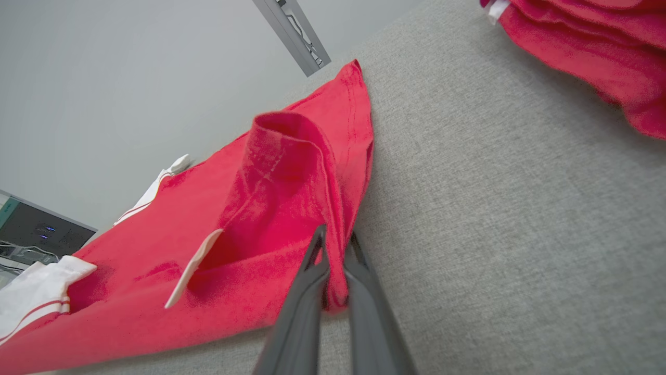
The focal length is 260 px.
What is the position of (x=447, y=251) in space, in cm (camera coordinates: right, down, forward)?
(5.2, 2.9, 11.5)

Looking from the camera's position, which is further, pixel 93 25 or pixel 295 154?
pixel 93 25

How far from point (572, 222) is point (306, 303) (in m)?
0.11

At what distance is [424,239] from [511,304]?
41 millimetres

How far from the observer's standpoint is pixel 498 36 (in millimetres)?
170

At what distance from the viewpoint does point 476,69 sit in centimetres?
16.4

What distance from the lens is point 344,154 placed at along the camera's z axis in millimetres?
167

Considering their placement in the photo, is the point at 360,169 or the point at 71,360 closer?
the point at 360,169

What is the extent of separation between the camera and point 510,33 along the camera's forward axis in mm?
137

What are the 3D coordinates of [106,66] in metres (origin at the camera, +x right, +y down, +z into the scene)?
(-0.483, -0.256, 0.526)

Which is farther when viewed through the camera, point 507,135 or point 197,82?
point 197,82

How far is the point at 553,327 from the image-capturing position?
3.36 inches

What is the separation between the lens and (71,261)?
233 mm

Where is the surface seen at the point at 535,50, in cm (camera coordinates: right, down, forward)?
(10.2, -6.9, 12.4)

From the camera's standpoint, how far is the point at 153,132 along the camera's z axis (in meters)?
0.66

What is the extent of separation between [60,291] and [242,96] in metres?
0.51

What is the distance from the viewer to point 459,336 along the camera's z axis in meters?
0.10

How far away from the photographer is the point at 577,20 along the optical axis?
0.11m

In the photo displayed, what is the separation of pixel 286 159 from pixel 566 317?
12.5 cm

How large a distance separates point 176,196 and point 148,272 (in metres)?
0.09

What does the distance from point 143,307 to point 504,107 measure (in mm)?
252

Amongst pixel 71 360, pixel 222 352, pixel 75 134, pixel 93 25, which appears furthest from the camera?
pixel 75 134

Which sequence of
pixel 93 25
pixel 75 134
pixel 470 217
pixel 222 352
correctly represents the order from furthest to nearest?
pixel 75 134, pixel 93 25, pixel 222 352, pixel 470 217
